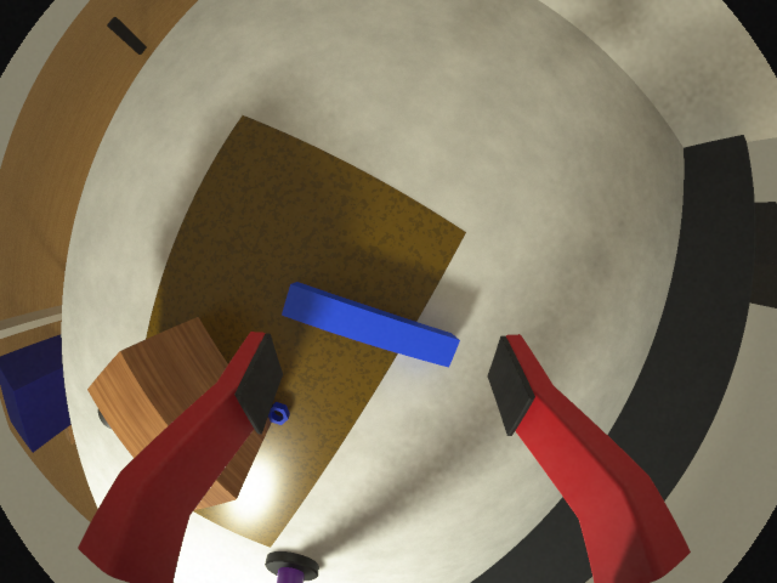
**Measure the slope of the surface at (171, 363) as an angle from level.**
90°.

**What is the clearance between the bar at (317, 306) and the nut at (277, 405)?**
0.094 metres.

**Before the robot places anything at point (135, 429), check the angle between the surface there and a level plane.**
0°.

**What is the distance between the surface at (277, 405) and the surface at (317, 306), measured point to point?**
0.113 metres.

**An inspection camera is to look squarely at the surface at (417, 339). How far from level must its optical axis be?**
90°.

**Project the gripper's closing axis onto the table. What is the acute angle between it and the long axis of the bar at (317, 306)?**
19°.

